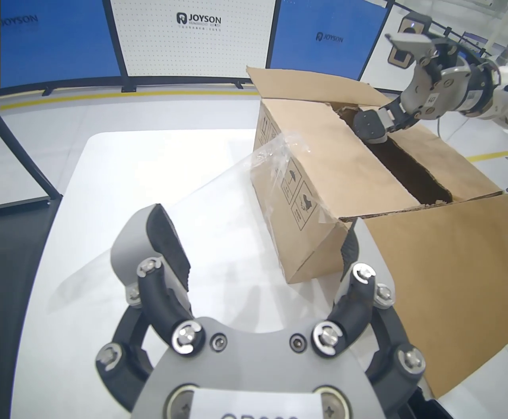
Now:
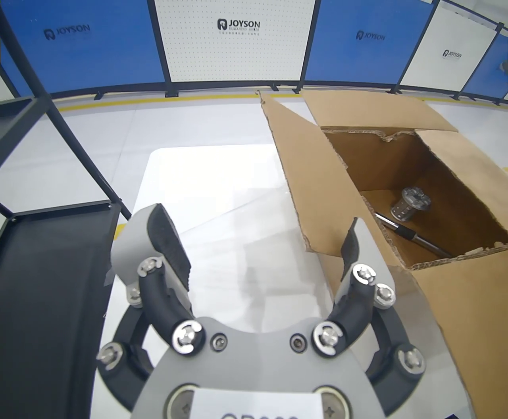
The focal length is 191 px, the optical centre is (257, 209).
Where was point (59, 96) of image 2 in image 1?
[4, 93]
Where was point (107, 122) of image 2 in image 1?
[56, 118]
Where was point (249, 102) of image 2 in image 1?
[210, 98]
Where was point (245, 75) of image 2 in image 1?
[209, 71]
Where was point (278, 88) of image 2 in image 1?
[242, 86]
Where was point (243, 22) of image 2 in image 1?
[204, 17]
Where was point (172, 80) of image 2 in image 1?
[129, 74]
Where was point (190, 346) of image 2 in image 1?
on the gripper
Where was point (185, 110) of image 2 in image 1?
[145, 106]
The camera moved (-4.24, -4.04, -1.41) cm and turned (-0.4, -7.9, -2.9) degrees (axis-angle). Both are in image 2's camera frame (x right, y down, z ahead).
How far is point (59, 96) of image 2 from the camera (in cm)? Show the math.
In image 1: (4, 93)
Lens distortion: too large to triangulate
Depth ≈ 176.5 cm
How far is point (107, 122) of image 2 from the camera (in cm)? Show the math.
In image 1: (56, 118)
Lens distortion: too large to triangulate
Depth ≈ 166.2 cm
